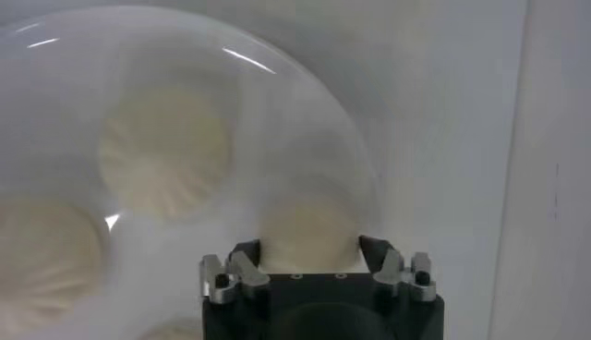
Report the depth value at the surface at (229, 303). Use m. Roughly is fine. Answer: 0.15 m.
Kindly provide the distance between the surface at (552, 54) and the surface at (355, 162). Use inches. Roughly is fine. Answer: 9 in.
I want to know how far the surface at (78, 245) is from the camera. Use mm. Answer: 190 mm.
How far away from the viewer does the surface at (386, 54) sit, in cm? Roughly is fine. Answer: 25 cm.
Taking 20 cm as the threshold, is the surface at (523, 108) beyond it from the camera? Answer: Yes.
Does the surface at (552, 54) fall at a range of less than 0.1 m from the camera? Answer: No.
